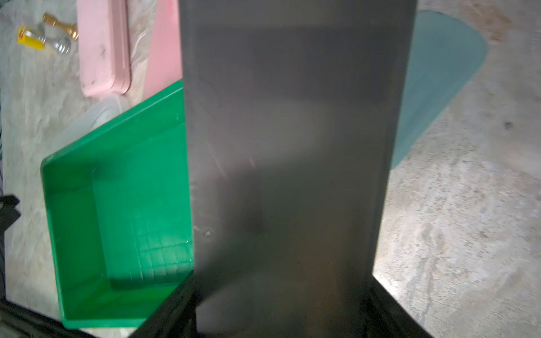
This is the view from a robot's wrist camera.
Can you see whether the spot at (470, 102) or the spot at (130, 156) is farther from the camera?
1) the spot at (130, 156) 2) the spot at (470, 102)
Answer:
1
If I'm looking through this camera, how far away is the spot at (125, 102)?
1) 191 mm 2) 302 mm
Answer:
2
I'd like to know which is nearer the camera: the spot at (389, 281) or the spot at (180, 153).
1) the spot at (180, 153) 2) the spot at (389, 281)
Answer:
2
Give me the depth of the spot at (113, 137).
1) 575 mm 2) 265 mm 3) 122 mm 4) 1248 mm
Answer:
2
